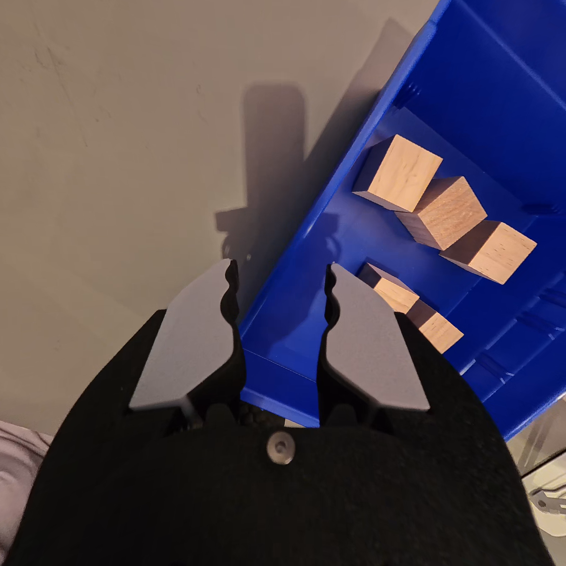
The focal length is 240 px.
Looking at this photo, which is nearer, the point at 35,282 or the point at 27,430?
the point at 35,282

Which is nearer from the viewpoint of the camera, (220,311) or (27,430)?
(220,311)

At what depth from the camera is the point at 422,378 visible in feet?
0.220

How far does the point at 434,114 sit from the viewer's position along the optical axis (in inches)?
6.92

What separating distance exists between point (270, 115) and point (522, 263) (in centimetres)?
25.2

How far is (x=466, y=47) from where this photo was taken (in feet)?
0.405

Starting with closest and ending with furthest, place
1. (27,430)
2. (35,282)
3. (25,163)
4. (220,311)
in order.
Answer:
(220,311) < (25,163) < (35,282) < (27,430)

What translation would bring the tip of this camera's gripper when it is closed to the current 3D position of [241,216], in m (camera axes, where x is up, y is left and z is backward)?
(0.049, 0.037, -0.070)

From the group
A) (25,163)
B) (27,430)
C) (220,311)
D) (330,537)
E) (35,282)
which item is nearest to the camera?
(330,537)

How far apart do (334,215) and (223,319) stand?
0.162 metres

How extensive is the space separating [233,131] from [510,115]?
7.27 inches

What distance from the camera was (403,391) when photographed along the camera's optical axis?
0.209ft

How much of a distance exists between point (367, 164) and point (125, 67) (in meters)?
0.194

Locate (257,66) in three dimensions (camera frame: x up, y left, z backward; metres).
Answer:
(0.160, 0.019, -0.176)

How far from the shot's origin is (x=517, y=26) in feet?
0.345

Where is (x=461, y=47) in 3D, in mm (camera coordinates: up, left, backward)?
(124, -94, -125)

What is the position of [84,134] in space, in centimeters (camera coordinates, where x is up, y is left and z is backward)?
(11.6, 15.6, -18.6)

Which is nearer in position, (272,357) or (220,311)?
(220,311)

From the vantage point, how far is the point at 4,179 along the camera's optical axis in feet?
0.641

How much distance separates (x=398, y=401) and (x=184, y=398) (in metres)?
0.055

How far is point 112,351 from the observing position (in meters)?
0.255

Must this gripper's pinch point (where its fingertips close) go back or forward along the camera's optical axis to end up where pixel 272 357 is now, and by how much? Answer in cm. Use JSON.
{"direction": "forward", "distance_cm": 12.1}

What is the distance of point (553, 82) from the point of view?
117 mm

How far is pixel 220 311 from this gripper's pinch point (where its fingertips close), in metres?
0.062

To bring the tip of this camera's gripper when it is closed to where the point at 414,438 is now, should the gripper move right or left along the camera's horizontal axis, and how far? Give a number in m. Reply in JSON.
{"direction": "right", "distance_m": 0.030}

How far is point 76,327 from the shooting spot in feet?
0.801

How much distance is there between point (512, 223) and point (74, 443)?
32.1cm
